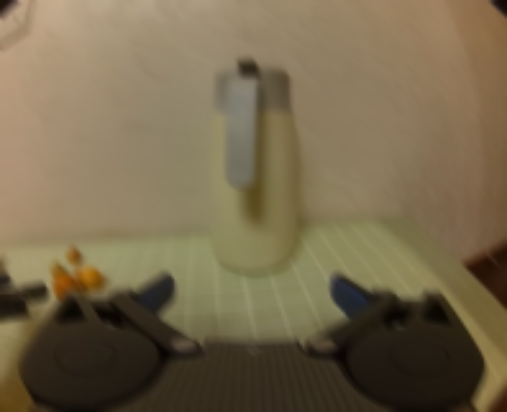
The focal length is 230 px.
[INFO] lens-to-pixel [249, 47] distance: 315 mm
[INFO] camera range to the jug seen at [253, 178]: 219 mm
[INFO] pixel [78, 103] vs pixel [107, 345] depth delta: 250 mm
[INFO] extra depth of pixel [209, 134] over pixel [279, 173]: 105 mm
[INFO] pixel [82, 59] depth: 264 mm
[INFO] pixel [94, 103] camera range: 309 mm
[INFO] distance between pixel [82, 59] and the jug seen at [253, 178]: 389 mm
